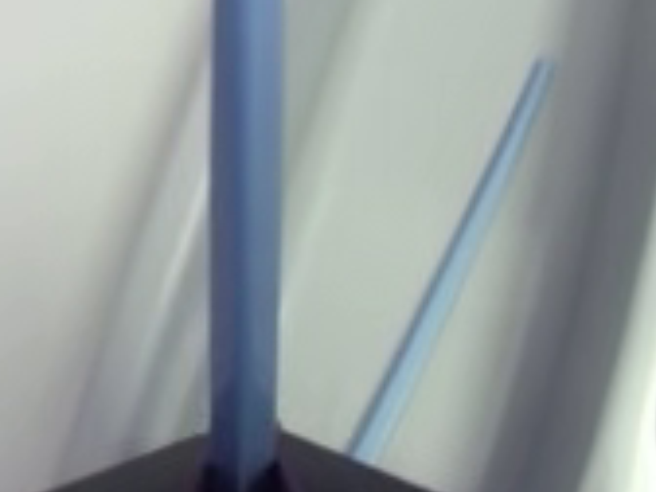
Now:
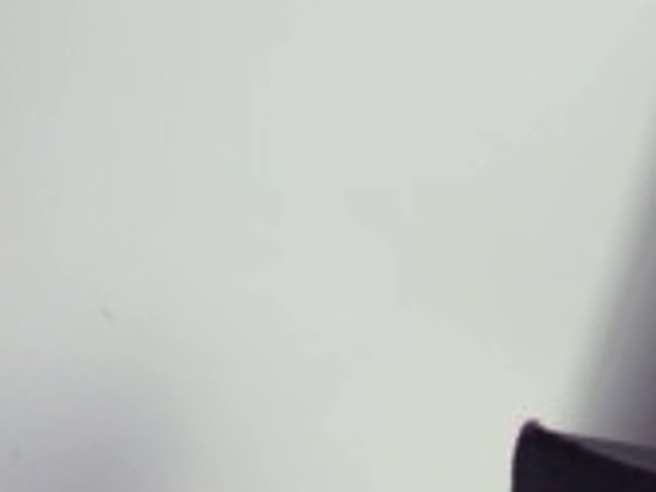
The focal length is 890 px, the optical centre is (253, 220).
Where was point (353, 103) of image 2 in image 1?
out of view
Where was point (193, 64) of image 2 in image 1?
out of view
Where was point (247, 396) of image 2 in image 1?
out of view
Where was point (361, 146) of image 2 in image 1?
out of view
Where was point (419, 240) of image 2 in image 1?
out of view
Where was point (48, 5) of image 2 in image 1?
out of view
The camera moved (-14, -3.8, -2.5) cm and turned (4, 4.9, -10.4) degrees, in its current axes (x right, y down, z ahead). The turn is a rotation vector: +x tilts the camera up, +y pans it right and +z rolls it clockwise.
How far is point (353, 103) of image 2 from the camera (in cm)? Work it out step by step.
In image 1: out of view, so can't triangulate
Estimated depth ≈ 26.2 cm
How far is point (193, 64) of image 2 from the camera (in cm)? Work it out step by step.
In image 1: out of view, so can't triangulate
Estimated depth ≈ 26.6 cm
